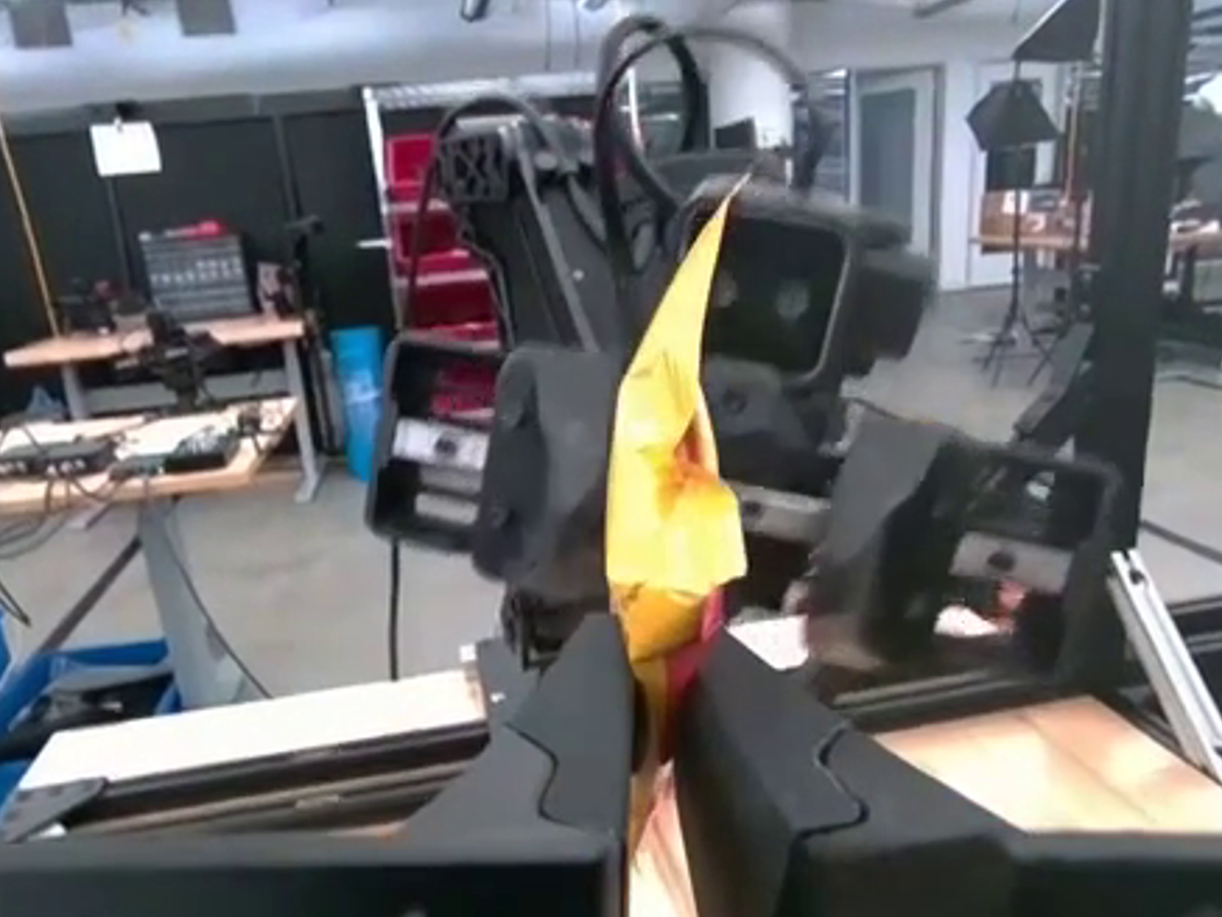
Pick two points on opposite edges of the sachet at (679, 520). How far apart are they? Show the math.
Actual size ≈ 1.4 cm
Edges: (605, 520), (739, 520)
Size in the image = 739 − 605 = 134 px
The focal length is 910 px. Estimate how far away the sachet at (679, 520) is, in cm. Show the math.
Depth = focal length × actual size / size in the image = 910 × 1.4 / 134 = 9.5 cm
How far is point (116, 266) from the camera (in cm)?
382.7
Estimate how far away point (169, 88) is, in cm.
392.4
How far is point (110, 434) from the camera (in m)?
1.951
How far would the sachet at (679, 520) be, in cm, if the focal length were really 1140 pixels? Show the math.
Depth = focal length × actual size / size in the image = 1140 × 1.4 / 134 = 11.9 cm
